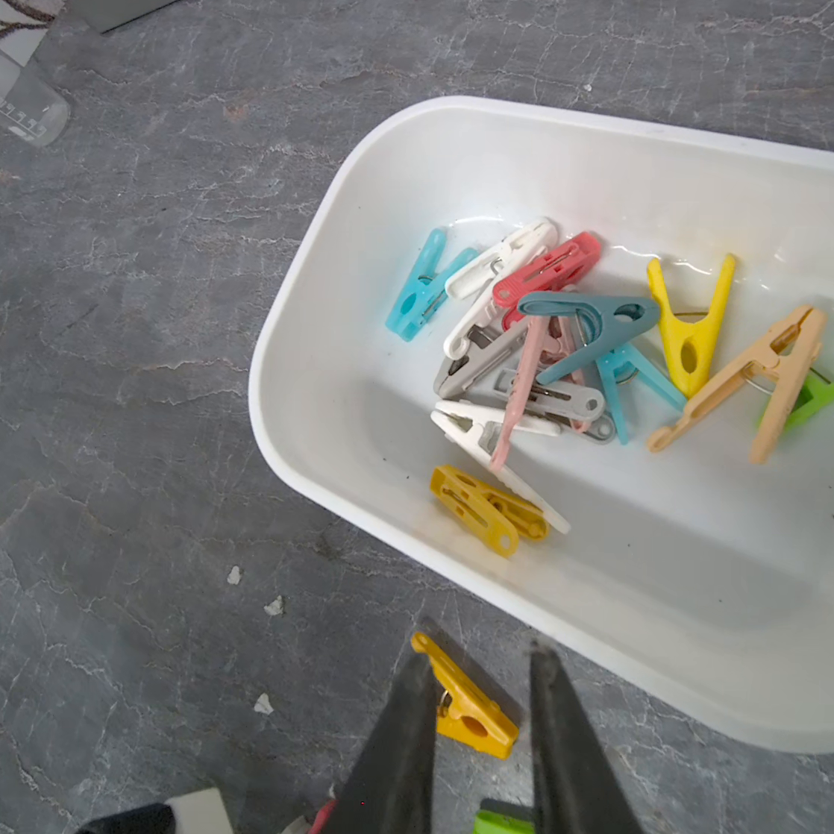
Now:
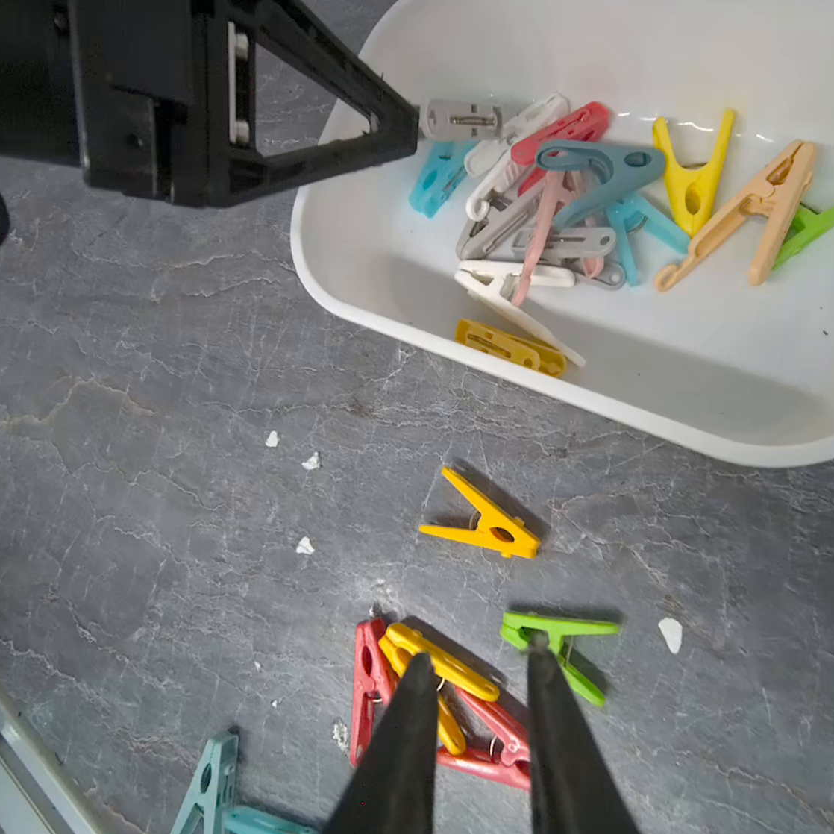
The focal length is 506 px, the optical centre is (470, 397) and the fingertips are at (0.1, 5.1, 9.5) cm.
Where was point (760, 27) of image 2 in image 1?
[766, 191]
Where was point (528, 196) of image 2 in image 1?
[513, 333]
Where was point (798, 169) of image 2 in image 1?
[806, 339]
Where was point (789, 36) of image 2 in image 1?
[798, 203]
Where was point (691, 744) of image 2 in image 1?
out of view
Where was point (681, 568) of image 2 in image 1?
[673, 780]
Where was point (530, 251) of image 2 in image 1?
[511, 407]
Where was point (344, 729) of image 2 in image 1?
out of view
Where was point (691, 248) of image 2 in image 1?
[688, 411]
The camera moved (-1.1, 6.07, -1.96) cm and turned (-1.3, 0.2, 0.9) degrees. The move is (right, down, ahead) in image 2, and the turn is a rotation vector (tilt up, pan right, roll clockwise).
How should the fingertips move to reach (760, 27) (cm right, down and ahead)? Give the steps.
In image 1: (766, 191)
Lens distortion: small, but non-square pixels can throw off triangulation
Depth ≈ 19.5 cm
Right of the camera ≈ 11.2 cm
Down from the camera ≈ -13.3 cm
Offset = (right, down, depth) − fingertips = (11.2, -13.3, 19.5) − (0.1, 5.1, 9.5) = (11.1, -18.4, 10.0) cm
Between the fingers? no
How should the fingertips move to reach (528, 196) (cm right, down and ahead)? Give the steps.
In image 1: (513, 333)
Lens distortion: small, but non-square pixels can throw off triangulation
Depth ≈ 24.8 cm
Right of the camera ≈ 2.8 cm
Down from the camera ≈ -9.2 cm
Offset = (right, down, depth) − fingertips = (2.8, -9.2, 24.8) − (0.1, 5.1, 9.5) = (2.7, -14.3, 15.3) cm
Between the fingers? no
